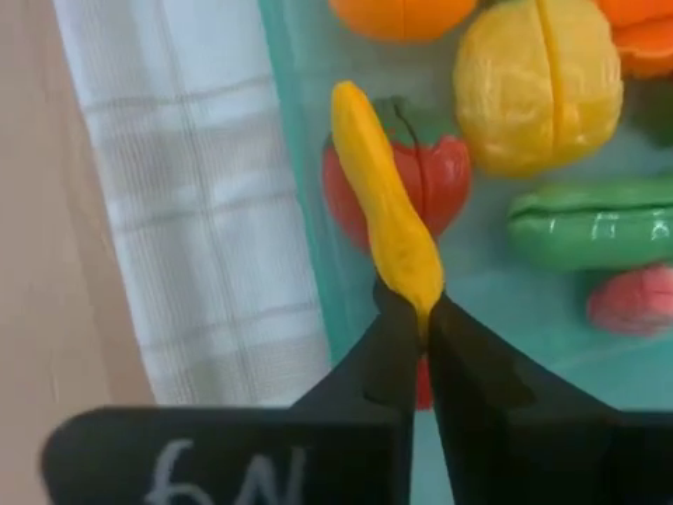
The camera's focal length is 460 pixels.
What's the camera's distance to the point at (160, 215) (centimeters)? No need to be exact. 16
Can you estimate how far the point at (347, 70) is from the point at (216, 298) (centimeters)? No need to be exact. 9
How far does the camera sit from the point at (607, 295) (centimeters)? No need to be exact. 16
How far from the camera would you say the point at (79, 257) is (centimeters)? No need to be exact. 17
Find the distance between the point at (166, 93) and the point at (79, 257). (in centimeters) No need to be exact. 7
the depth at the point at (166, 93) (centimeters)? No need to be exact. 16
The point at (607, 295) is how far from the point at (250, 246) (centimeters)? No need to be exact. 13
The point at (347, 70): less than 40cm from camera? Yes.
